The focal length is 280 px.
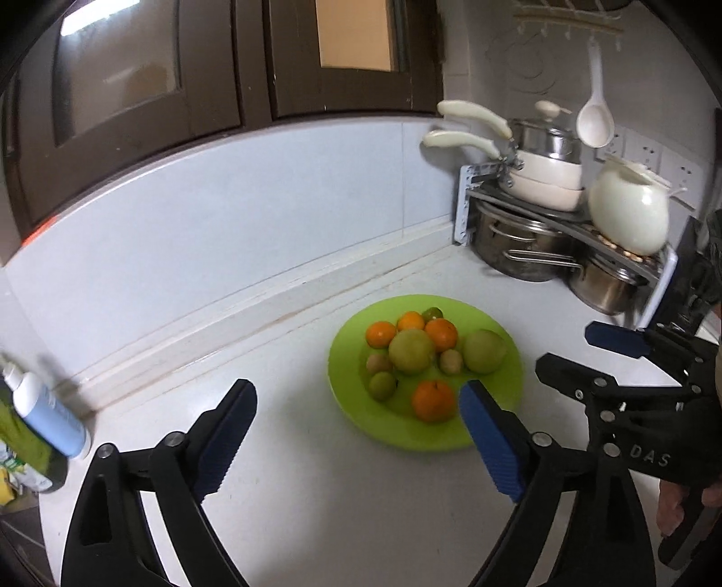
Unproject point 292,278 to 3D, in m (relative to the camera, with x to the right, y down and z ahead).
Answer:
(-0.092, -0.040, 0.381)

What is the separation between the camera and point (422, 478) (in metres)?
0.208

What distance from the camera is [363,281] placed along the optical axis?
44.6 centimetres

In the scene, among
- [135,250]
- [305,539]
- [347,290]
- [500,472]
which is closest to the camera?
[500,472]

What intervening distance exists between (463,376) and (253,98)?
43.7 cm

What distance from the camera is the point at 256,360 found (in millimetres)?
331

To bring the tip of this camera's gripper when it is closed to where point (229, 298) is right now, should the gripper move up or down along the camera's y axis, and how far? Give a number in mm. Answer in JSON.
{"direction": "up", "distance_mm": 45}

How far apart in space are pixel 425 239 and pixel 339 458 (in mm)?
395

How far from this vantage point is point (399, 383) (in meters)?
0.286

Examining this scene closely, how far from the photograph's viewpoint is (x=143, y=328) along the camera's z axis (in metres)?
0.276

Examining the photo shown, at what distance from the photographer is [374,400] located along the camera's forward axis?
26.5 centimetres

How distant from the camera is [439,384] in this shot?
0.788 feet

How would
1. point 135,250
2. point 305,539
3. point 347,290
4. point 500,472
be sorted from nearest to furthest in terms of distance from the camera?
point 500,472, point 305,539, point 135,250, point 347,290

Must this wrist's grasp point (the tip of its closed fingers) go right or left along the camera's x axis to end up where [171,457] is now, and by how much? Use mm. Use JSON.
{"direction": "left", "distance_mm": 53}

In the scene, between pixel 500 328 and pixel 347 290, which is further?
pixel 347 290

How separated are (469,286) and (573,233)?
198mm

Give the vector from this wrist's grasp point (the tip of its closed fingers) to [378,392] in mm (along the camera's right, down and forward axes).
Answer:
(20, 48, 129)

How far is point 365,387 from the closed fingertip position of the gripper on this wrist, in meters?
0.158

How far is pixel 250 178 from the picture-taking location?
0.278 meters

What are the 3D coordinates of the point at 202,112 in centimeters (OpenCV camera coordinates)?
(-19.8, -24.6, 24.6)

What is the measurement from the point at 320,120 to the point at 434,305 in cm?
31.0

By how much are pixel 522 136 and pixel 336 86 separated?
0.310 metres

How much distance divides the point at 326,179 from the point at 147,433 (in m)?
0.396

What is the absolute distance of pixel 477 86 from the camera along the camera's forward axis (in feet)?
1.236

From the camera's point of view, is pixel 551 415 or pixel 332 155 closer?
pixel 551 415

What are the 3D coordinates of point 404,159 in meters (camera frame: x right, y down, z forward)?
(0.072, -0.232, 0.388)
